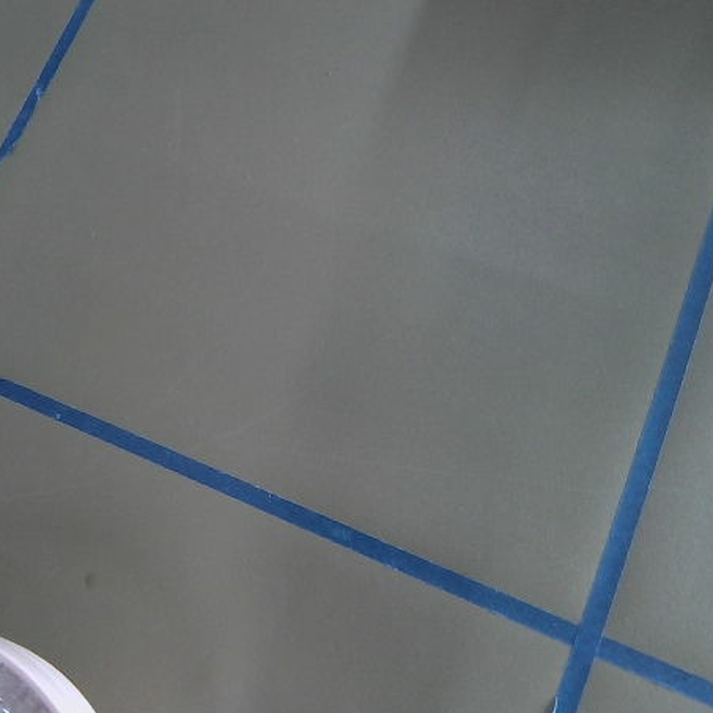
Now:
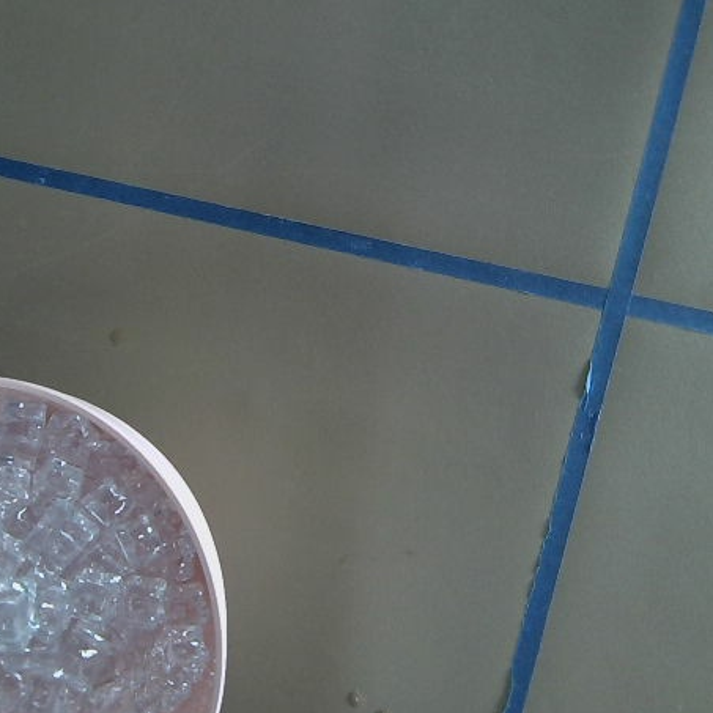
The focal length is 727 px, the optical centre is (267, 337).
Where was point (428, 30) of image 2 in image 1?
out of view
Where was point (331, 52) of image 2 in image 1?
out of view
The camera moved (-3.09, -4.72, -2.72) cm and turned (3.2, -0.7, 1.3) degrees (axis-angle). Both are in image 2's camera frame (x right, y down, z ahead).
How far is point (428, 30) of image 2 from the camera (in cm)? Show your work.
Same point in image 1: out of view, so can't triangulate
Depth by eye ≈ 35.2 cm
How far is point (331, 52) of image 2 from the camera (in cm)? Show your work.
Same point in image 1: out of view, so can't triangulate
Depth by eye ≈ 35.9 cm
